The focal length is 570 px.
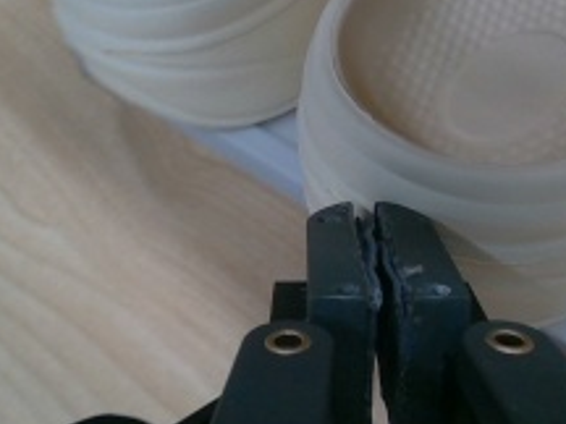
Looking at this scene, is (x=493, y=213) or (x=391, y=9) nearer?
(x=493, y=213)

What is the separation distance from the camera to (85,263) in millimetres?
173

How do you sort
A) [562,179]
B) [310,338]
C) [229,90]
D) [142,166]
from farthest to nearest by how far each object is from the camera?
[142,166], [229,90], [562,179], [310,338]

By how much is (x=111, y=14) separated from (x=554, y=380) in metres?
0.13

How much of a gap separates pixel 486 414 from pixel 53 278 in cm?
14.2

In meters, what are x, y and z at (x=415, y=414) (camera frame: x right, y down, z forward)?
(0.018, 0.028, 0.076)

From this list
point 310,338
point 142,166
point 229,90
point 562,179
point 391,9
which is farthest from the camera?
point 142,166

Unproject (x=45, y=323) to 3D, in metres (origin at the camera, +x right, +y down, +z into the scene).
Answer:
(-0.066, 0.032, 0.164)

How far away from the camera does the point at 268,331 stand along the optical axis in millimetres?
74

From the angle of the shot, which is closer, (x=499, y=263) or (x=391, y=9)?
(x=499, y=263)

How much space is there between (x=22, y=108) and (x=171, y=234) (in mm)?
84

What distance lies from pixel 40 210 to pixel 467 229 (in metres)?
0.14

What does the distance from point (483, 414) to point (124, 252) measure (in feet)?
0.43

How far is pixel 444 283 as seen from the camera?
7.4 centimetres

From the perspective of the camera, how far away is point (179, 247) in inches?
6.69

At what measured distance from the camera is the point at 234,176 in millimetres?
180

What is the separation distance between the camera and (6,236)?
18.3 cm

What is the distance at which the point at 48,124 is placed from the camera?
205mm

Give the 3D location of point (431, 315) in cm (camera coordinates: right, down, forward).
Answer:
(1.9, 1.3, 7.3)

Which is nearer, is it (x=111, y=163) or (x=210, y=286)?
(x=210, y=286)

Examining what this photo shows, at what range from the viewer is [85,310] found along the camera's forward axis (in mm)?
164

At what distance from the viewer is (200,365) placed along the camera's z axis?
5.90 inches
